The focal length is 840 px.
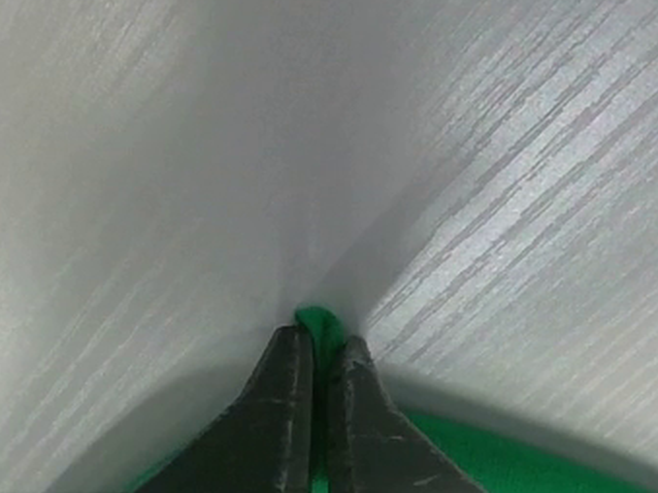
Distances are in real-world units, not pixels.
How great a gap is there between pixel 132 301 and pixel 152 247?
12mm

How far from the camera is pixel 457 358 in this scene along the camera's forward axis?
5.99 inches

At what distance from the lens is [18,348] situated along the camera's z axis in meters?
0.15

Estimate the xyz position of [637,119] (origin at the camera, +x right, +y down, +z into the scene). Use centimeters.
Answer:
(4.6, -1.9, 12.6)

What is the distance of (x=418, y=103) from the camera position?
125mm

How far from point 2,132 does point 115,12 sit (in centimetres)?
2.8

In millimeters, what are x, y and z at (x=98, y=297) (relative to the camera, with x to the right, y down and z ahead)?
(-40, 9, 146)

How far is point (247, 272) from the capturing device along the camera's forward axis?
0.14 m

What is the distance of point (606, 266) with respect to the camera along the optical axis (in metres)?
0.14

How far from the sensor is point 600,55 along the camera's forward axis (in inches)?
4.75

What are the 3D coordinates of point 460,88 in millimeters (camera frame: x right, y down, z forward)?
(19, -23, 124)

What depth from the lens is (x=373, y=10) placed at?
11.8 centimetres

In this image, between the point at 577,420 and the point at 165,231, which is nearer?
the point at 165,231

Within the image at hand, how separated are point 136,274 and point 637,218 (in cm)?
8.3

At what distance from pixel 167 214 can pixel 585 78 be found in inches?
2.67

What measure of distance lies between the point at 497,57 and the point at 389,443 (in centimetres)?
5.9

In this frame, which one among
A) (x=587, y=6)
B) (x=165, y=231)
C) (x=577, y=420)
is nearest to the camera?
(x=587, y=6)

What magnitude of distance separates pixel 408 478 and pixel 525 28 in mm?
67

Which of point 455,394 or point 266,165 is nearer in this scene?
point 266,165

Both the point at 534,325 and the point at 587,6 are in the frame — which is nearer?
the point at 587,6

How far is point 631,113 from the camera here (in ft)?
0.41

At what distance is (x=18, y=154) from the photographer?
5.15 inches

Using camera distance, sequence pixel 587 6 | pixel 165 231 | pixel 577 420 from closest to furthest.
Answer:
pixel 587 6 < pixel 165 231 < pixel 577 420
